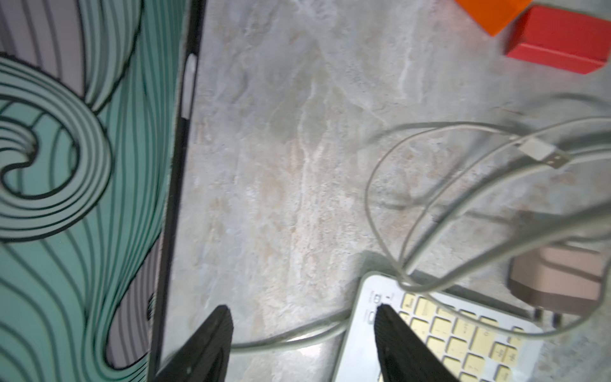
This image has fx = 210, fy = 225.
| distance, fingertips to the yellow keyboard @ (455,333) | 18.2 centimeters |
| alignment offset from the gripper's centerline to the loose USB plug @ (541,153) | right: 20.1 centimeters; up: 3.6 centimeters |
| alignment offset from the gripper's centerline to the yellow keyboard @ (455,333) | right: 13.9 centimeters; down: 10.3 centimeters |
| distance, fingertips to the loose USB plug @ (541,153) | 23.3 centimeters |
